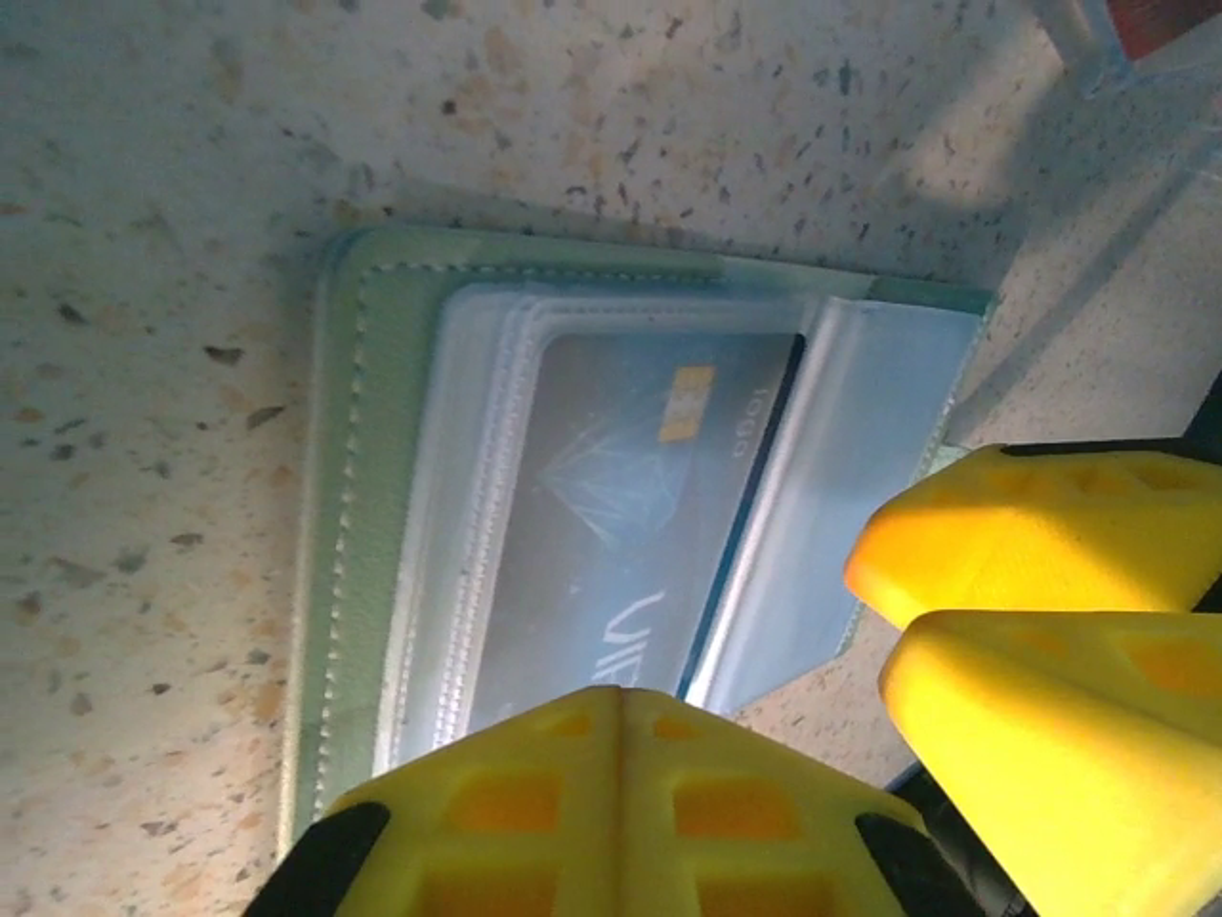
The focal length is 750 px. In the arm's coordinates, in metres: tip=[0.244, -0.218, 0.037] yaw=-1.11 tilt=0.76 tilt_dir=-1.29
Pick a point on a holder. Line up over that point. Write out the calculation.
Holder: pixel (363, 478)
Spot straight below the gripper: (530, 646)
Error right in the image ≈ -0.015 m
Error up in the image ≈ 0.034 m
Image right, in the arm's axes = (cos(yaw), sin(yaw)) = (cos(-1.11), sin(-1.11)) = (0.445, -0.896)
Image up, in the arm's axes = (-sin(yaw), cos(yaw)) = (0.896, 0.445)
Move = error right · image right + error up · image up = -0.015 · (0.445, -0.896) + 0.034 · (0.896, 0.445) = (0.024, 0.029) m
Goal = tip + move = (0.244, -0.218) + (0.024, 0.029) = (0.268, -0.189) m
Length of the move = √(0.024² + 0.029²) = 0.038 m
Already lined up (within 0.02 m)? 0.038 ≥ 0.02, so no
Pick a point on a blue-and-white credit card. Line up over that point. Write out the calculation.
Blue-and-white credit card: pixel (631, 497)
Spot straight below the gripper: (530, 646)
Error right in the image ≈ 0.019 m
Error up in the image ≈ 0.017 m
Image right, in the arm's axes = (cos(yaw), sin(yaw)) = (cos(-1.11), sin(-1.11)) = (0.445, -0.896)
Image up, in the arm's axes = (-sin(yaw), cos(yaw)) = (0.896, 0.445)
Move = error right · image right + error up · image up = 0.019 · (0.445, -0.896) + 0.017 · (0.896, 0.445) = (0.024, -0.009) m
Goal = tip + move = (0.244, -0.218) + (0.024, -0.009) = (0.268, -0.227) m
Length of the move = √(0.024² + (-0.009)²) = 0.026 m
Already lined up (within 0.02 m)? 0.026 ≥ 0.02, so no
